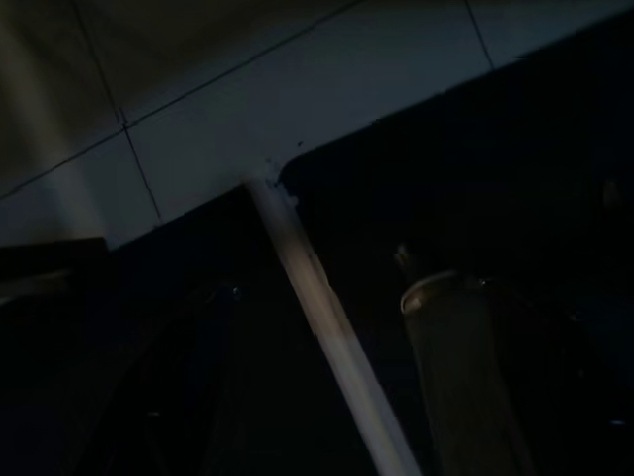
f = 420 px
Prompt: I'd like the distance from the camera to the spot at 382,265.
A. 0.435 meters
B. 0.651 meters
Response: B

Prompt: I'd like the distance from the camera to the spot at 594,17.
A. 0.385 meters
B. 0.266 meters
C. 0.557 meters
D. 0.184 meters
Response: C

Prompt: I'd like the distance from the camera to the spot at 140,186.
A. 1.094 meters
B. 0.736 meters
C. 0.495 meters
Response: B

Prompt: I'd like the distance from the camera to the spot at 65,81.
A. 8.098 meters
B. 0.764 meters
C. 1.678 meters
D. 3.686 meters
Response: B

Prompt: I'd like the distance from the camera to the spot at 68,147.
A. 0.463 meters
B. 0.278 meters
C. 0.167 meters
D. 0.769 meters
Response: D

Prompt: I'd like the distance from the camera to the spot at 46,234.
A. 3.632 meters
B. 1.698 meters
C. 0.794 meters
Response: C

